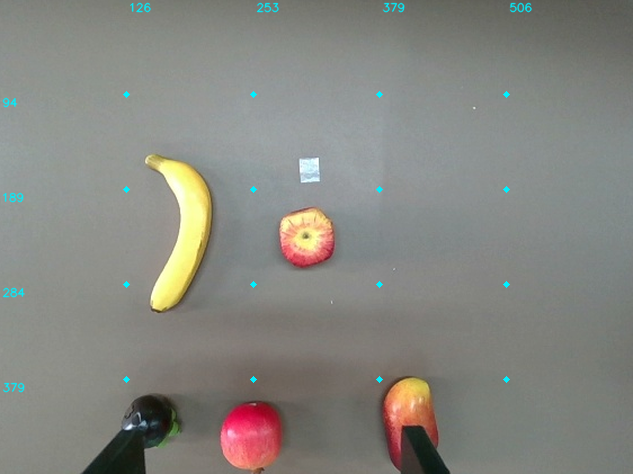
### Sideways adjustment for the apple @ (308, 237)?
Right: 15 millimetres.

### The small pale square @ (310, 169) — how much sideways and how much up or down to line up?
Right: 19 millimetres and up: 157 millimetres.

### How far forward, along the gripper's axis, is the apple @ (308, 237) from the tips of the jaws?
About 334 millimetres.

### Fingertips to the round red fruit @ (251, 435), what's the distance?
About 375 millimetres.

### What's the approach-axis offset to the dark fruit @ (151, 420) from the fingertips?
About 347 millimetres.

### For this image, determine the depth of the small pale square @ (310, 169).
About 540 millimetres.

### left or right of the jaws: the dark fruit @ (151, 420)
Left.

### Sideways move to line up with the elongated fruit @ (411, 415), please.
Right: 141 millimetres.

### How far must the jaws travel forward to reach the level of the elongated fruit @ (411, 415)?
About 352 millimetres.

